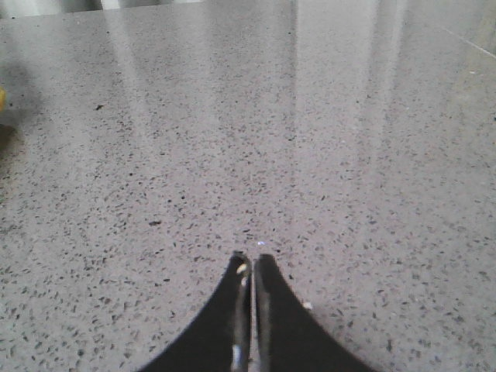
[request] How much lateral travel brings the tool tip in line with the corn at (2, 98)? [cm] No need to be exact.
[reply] 18 centimetres left.
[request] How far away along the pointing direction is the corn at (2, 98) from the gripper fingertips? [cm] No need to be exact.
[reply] 19 centimetres.
